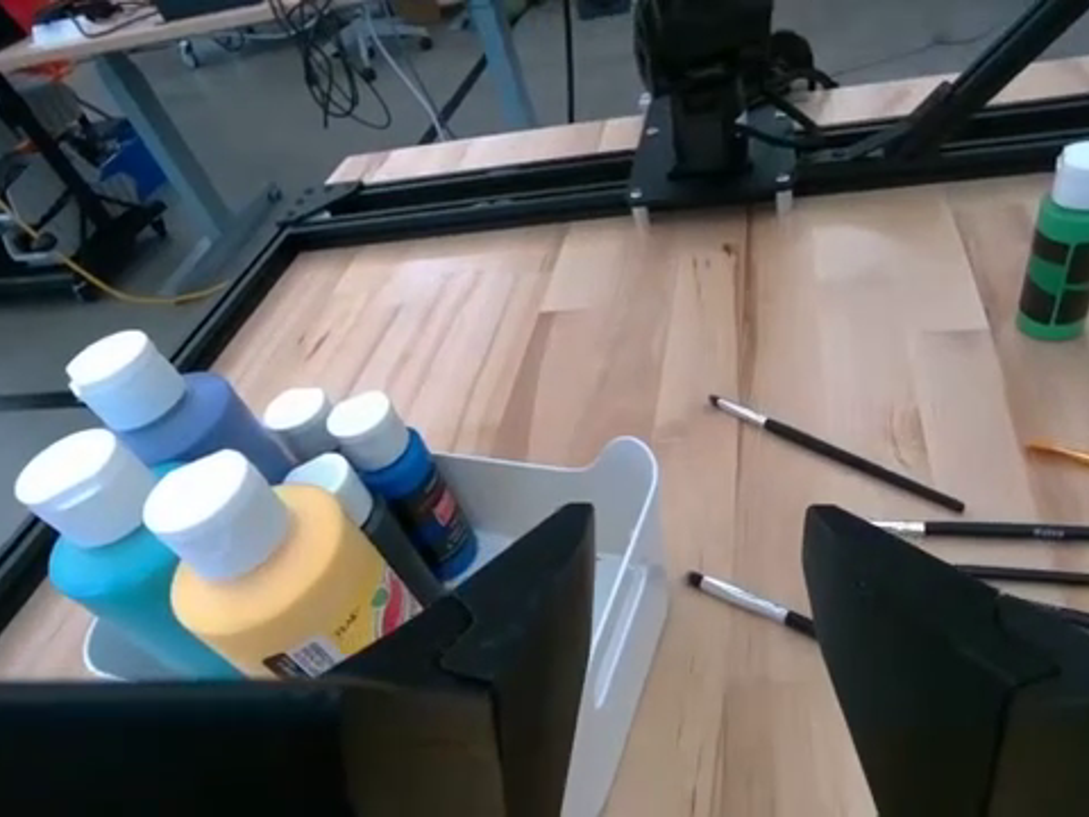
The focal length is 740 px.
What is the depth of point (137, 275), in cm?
257.4
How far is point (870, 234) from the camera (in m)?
0.491
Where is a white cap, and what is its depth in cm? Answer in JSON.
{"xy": [214, 511], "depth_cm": 17.9}
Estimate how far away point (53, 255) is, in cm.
235.3
